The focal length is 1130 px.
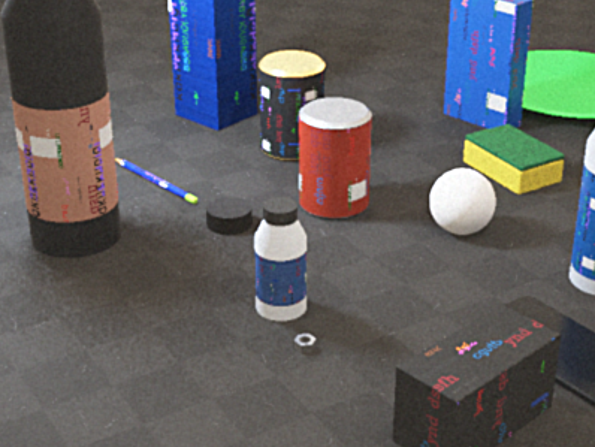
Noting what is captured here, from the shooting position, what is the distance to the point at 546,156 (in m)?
1.24

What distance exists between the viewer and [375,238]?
45.14 inches

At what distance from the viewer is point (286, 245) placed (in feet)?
3.22

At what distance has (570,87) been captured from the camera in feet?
4.91

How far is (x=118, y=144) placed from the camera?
4.413 feet

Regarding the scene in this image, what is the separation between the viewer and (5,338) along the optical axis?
3.266 ft
